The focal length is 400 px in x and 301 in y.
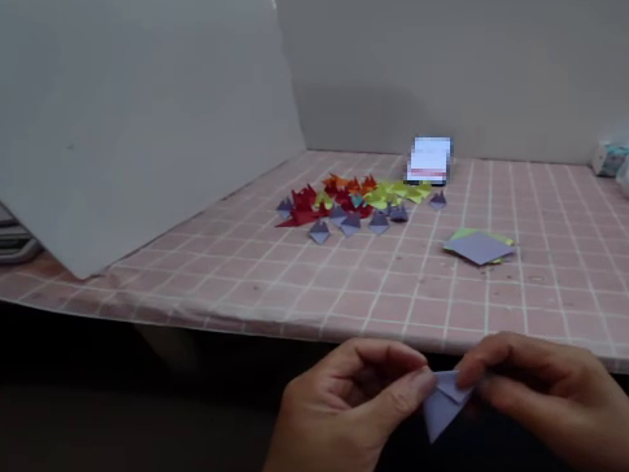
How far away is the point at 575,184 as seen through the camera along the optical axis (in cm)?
66.5

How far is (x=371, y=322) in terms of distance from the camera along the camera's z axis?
402 mm

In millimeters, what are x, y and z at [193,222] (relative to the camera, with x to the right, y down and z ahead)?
(-169, -24, 673)

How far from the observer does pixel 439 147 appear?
771 millimetres

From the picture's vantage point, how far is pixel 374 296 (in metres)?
0.44

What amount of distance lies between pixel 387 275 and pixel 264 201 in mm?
314

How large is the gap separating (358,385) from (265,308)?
0.22m

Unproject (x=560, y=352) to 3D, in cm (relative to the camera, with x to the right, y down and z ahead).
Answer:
(13.1, 8.4, 18.9)

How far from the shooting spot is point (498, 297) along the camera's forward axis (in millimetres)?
406

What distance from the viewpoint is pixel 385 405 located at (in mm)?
208

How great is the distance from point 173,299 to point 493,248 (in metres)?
0.38

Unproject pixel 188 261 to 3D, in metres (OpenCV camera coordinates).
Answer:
(-0.146, 0.044, 0.556)

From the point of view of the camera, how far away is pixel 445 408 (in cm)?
21.5

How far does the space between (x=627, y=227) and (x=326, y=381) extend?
553 millimetres

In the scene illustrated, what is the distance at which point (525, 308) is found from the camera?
0.38m

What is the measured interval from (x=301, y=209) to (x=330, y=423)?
47.7 centimetres

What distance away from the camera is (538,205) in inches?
23.69
